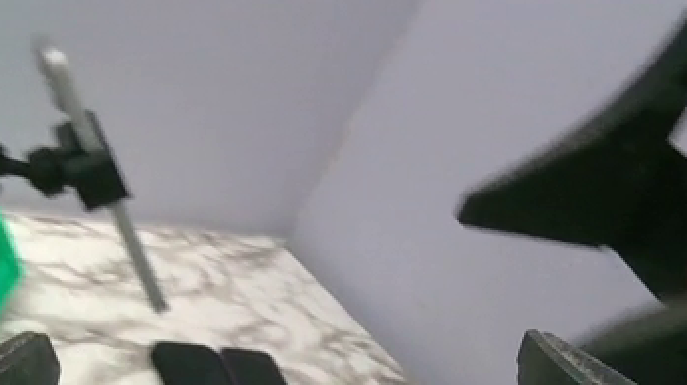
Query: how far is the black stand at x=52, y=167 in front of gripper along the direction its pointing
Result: Approximately 7.0 inches.
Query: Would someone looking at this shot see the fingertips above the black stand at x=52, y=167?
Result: No.
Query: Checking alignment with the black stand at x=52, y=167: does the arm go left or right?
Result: left
